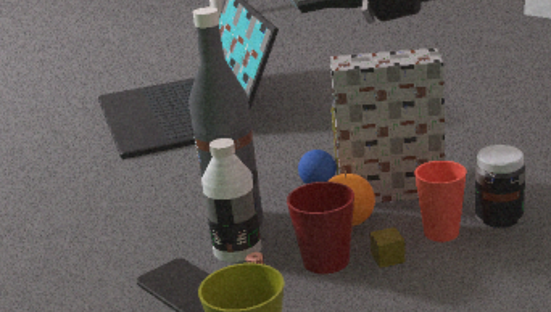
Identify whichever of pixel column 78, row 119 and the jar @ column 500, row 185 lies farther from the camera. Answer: pixel column 78, row 119
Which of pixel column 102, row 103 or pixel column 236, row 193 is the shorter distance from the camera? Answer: pixel column 236, row 193
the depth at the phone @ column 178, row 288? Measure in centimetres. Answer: about 105 centimeters
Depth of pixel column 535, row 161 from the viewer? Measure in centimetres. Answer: about 128 centimeters
